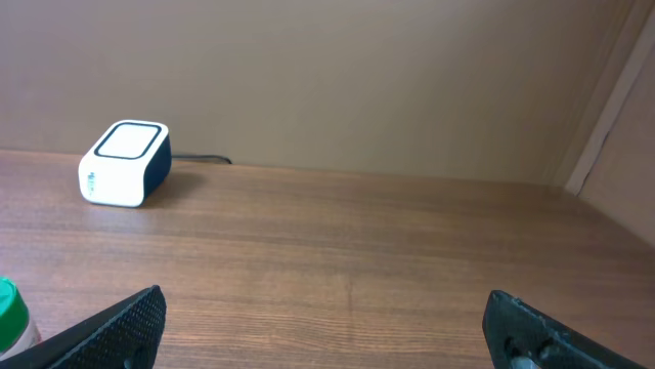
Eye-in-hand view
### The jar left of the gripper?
Yep

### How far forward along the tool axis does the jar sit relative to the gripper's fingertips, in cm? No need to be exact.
About 8 cm

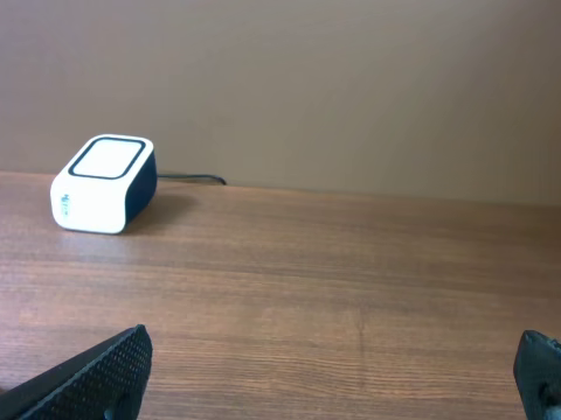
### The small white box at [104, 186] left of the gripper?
Yep

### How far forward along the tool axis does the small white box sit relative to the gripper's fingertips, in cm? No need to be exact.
About 34 cm

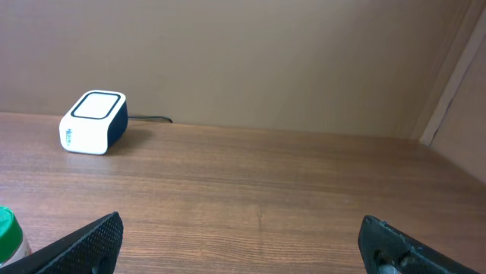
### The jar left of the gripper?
Yep

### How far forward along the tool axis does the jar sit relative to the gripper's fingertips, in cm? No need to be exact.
About 8 cm

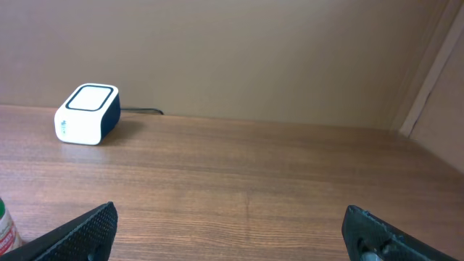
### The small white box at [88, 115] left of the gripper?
Yep

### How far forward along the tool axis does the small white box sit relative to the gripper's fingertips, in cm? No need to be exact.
About 34 cm

